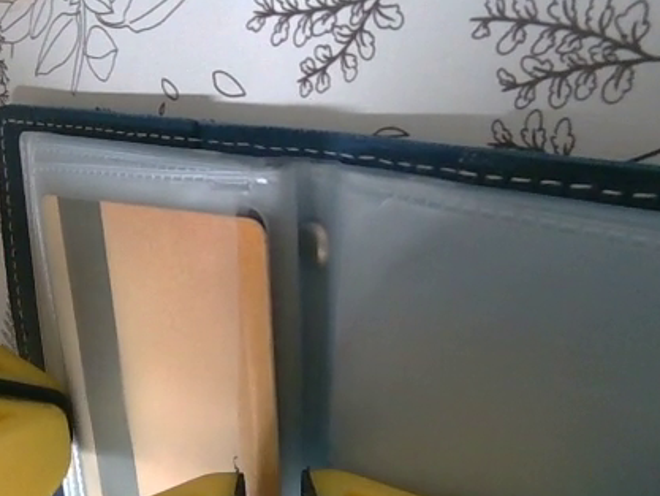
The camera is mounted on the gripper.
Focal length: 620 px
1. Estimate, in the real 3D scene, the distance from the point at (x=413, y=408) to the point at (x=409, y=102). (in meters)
roughly 0.042 meters
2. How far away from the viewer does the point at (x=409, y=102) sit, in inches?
The depth is 3.3 inches.
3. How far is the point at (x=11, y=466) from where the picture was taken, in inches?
That's 4.1 inches.
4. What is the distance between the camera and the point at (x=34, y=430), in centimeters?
That's 10.9 centimeters.
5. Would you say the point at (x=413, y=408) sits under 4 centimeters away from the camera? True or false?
False.
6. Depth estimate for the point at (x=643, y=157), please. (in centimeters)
7.0 centimeters.
